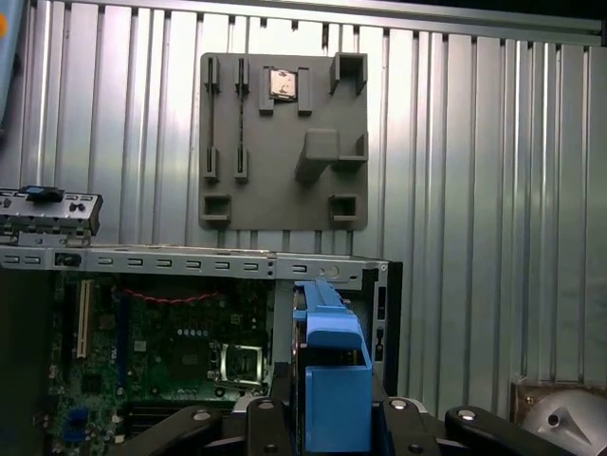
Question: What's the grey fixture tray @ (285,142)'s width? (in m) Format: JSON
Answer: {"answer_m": 0.198}

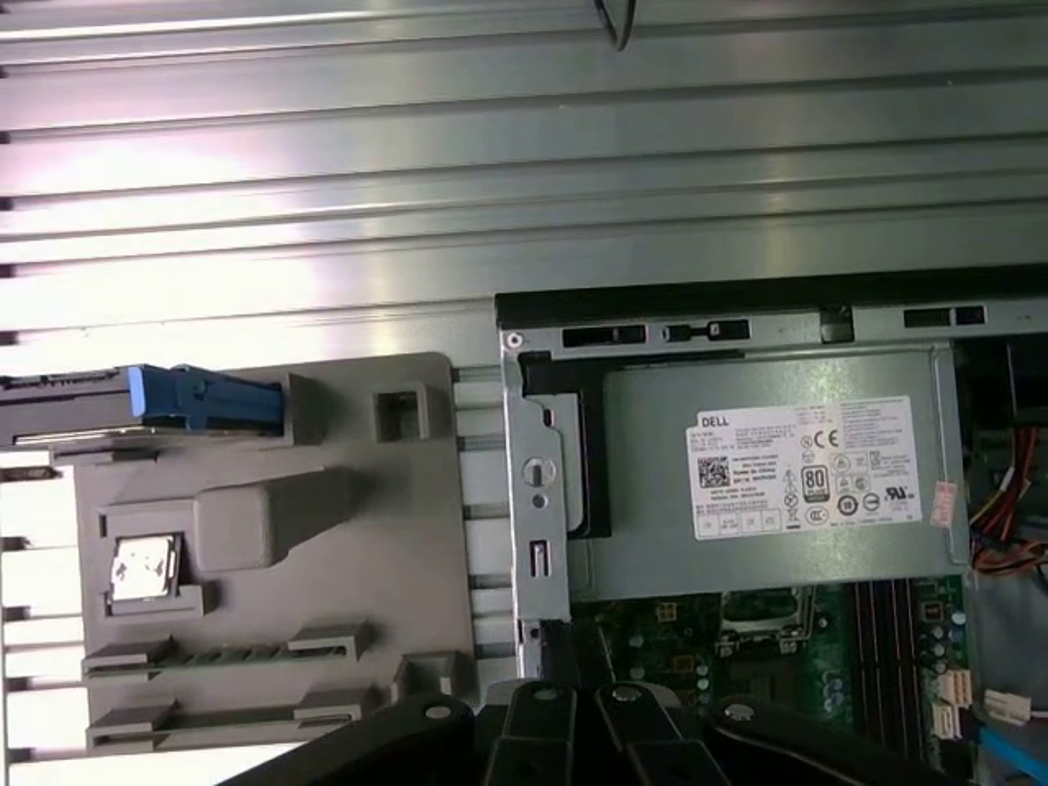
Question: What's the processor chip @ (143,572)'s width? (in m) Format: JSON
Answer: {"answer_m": 0.035}

